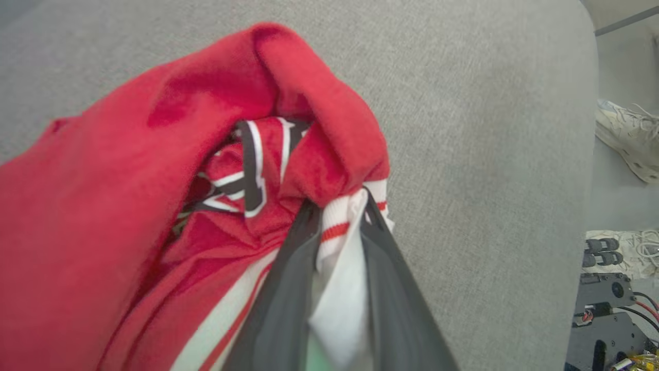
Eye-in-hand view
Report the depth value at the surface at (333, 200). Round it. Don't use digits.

Nine centimetres

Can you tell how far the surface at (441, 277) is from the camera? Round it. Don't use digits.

Fourteen centimetres

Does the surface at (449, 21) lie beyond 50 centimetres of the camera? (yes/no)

No

